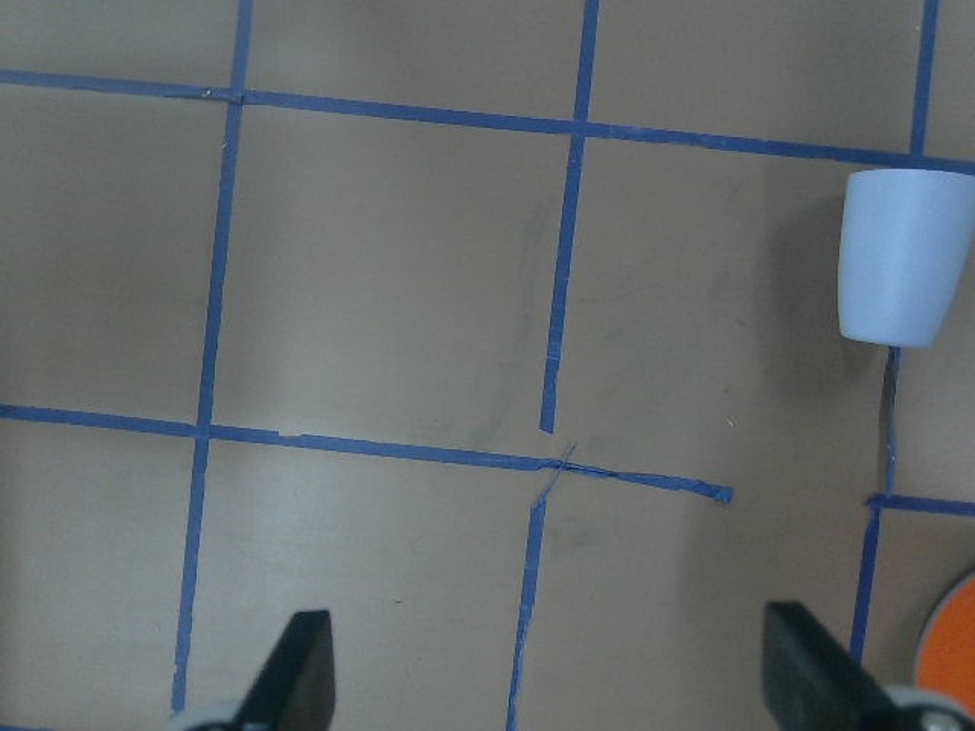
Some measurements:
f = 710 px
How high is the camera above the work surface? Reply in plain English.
The camera is at 505 mm.
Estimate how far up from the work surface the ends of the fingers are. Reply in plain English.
The tips are 347 mm up.
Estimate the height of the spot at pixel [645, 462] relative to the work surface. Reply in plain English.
Its height is 0 mm.
